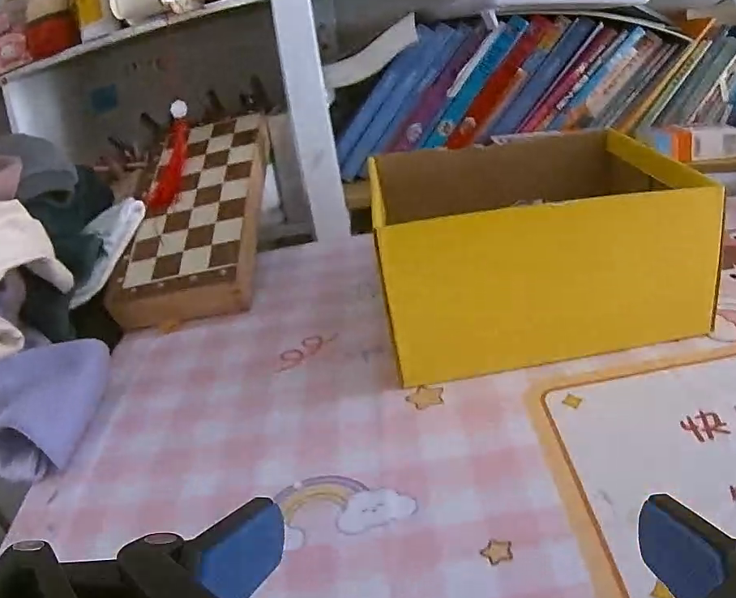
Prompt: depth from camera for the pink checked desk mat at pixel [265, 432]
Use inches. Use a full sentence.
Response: In this image, the depth of the pink checked desk mat at pixel [265, 432] is roughly 15.9 inches.

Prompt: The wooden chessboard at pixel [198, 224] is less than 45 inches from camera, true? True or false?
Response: true

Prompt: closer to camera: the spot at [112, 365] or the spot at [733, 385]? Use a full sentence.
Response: Between the spot at [112, 365] and the spot at [733, 385], the one that comes first in depth is the spot at [733, 385].

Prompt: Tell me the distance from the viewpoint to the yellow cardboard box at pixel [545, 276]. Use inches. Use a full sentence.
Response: The photo places the yellow cardboard box at pixel [545, 276] at a depth of 14.9 inches.

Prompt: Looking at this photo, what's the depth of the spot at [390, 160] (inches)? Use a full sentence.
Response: Along the camera's viewing axis, the spot at [390, 160] is 22.0 inches out.

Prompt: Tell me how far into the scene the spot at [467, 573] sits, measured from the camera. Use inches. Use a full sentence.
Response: In camera coordinates, the spot at [467, 573] has a depth of 10.6 inches.

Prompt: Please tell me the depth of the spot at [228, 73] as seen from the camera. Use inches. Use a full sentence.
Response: From where the picture was taken, the spot at [228, 73] is about 35.9 inches away.

